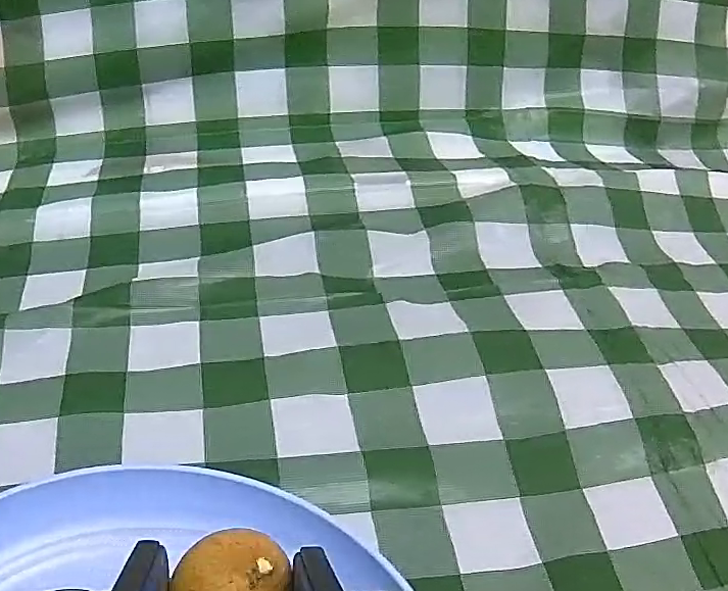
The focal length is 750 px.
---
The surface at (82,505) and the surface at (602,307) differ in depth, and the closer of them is the surface at (82,505).
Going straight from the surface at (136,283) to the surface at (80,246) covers 6.1 centimeters.
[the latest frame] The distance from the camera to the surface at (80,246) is 40.0 centimeters.
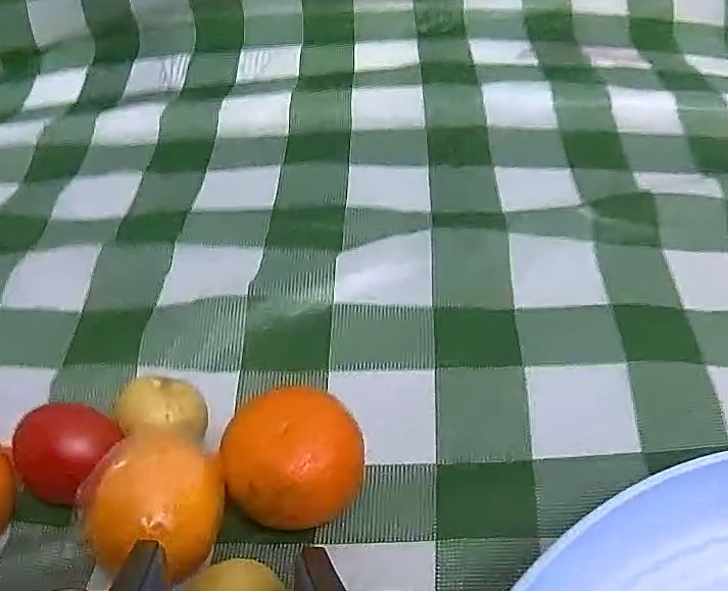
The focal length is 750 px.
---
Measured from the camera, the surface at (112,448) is 18.7 centimeters away.
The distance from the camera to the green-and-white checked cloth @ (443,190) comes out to 30.3 centimeters.
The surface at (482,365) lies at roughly 23.2 centimeters from the camera.
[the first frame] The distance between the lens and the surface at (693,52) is 51.7 centimeters.
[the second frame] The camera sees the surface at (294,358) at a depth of 23.7 centimeters.
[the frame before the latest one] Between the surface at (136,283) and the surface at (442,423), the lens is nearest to the surface at (442,423).
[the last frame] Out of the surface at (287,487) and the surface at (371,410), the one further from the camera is the surface at (371,410).
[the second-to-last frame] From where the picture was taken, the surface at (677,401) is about 32.5 centimeters away.
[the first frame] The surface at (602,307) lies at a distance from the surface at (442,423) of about 12.0 centimeters.
